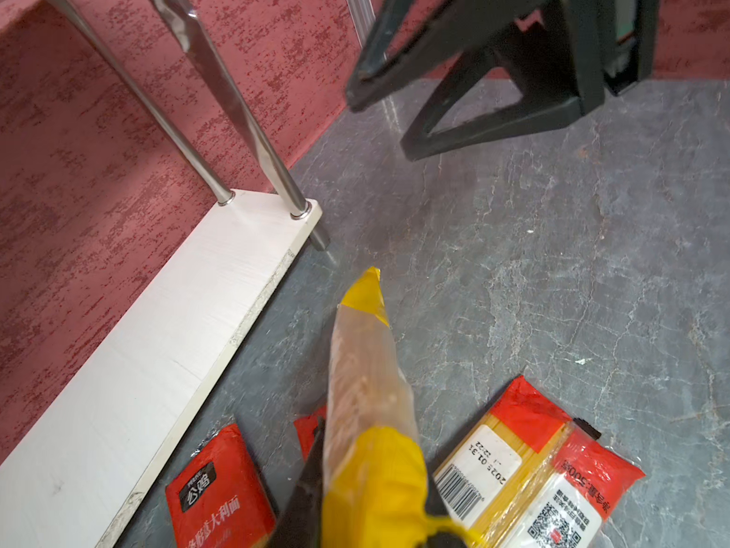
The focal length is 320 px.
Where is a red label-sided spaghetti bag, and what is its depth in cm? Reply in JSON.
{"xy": [221, 511], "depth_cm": 27.4}
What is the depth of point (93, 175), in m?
0.418
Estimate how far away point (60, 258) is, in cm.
41.8
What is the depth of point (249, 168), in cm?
57.8
